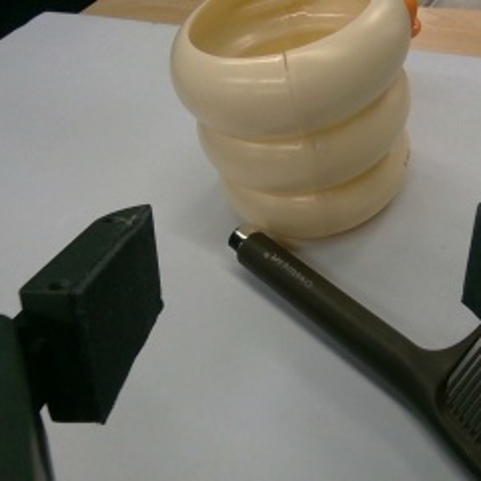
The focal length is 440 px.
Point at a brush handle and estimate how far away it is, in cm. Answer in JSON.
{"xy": [377, 345], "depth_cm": 17.1}
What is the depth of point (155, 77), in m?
0.373
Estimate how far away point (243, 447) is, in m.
0.169
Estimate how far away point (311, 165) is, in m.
0.185
